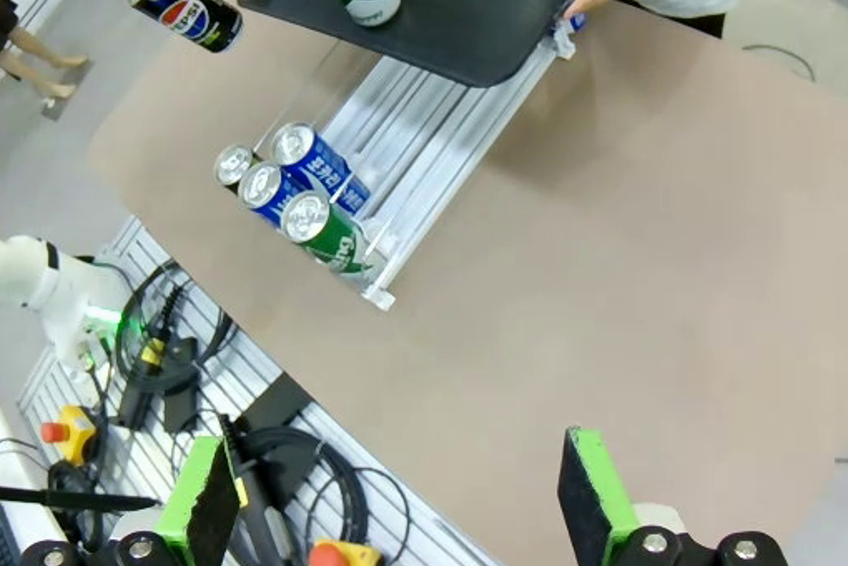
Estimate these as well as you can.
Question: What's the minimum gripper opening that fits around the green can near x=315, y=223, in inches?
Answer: 1.9 inches

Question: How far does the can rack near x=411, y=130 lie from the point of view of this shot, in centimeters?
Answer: 71.6 centimeters

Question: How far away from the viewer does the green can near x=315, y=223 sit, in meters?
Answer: 0.546 meters

